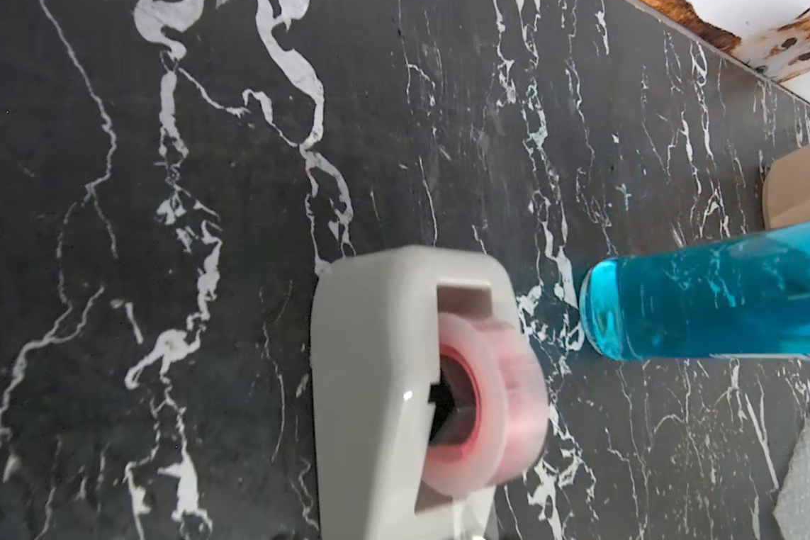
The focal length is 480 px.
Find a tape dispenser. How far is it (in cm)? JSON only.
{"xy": [373, 392], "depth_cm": 13.7}
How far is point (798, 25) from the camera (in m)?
0.438
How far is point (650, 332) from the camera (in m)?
0.226
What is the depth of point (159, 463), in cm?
13.8
